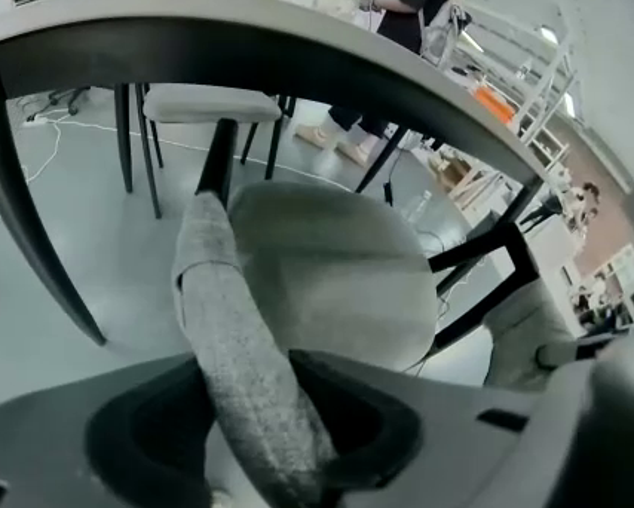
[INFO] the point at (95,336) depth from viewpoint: 38 cm.
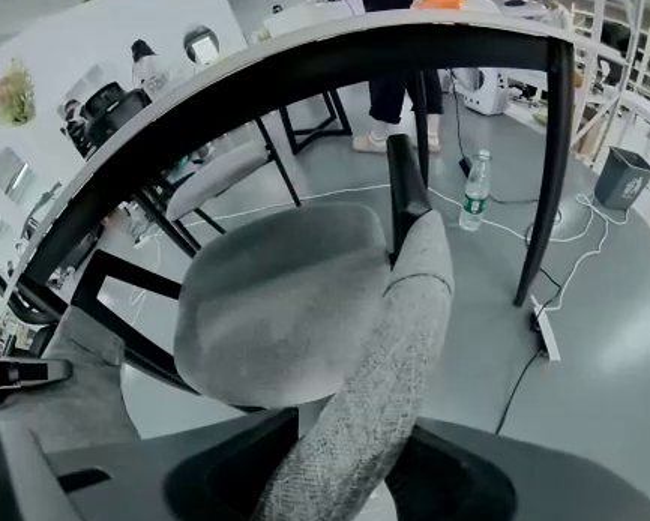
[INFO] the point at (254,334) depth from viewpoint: 32 cm.
